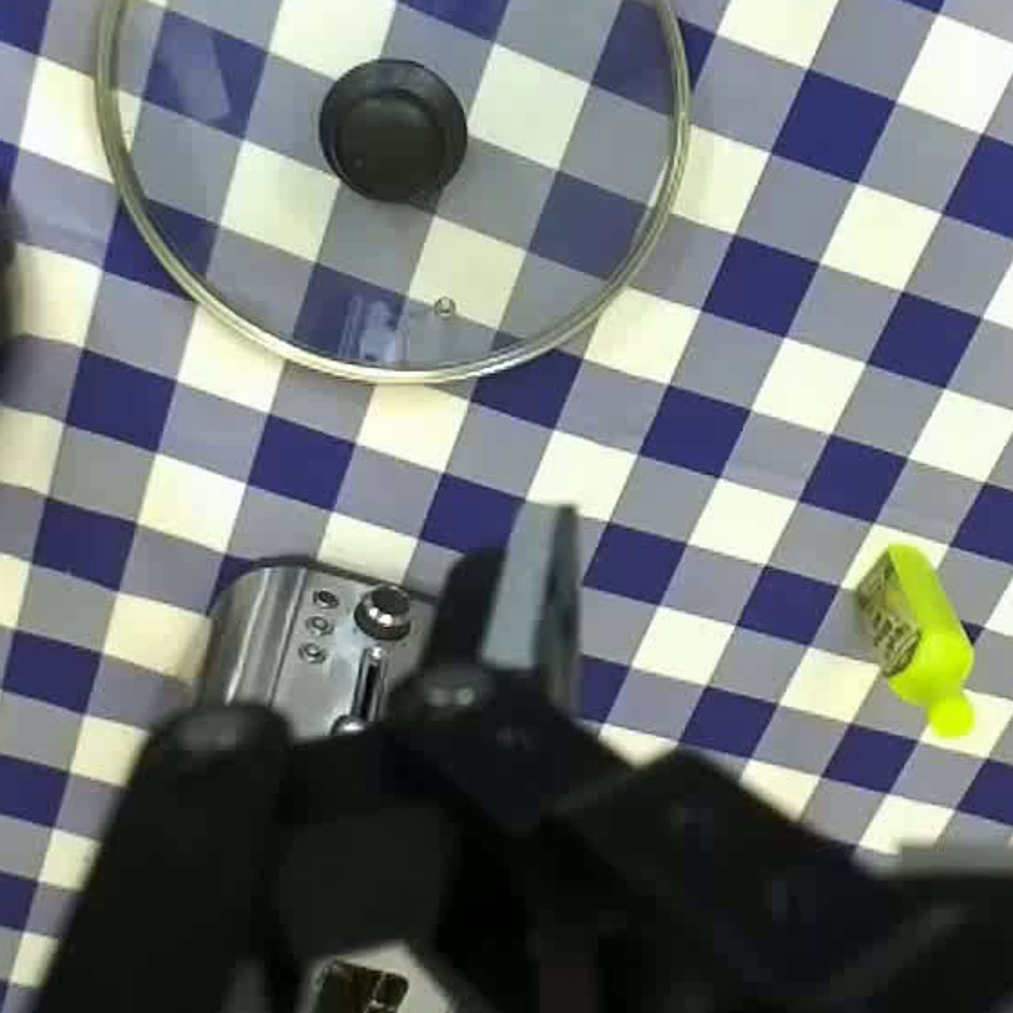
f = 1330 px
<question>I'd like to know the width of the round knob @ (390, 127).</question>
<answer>0.058 metres</answer>
